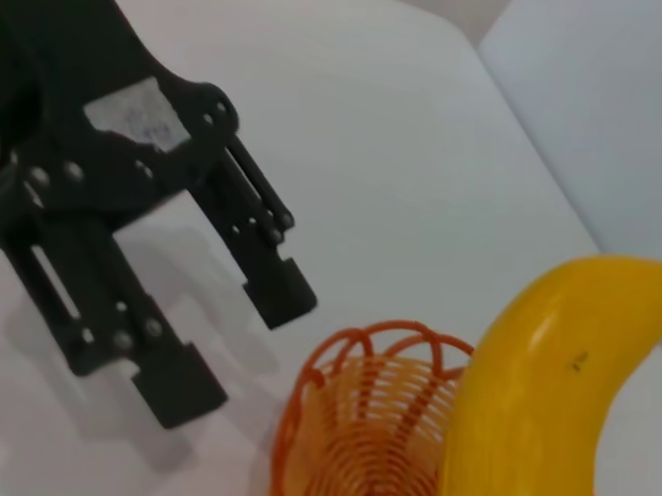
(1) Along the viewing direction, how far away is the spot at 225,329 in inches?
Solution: It's roughly 11.2 inches from the lens.
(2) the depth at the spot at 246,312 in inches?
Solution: About 11.6 inches.
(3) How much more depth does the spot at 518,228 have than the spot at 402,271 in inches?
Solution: Approximately 3.0 inches.
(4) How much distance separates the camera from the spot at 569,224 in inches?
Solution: The camera is 18.3 inches from the spot at 569,224.
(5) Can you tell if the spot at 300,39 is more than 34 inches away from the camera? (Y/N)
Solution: N
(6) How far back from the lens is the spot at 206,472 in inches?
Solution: It's about 9.5 inches away.
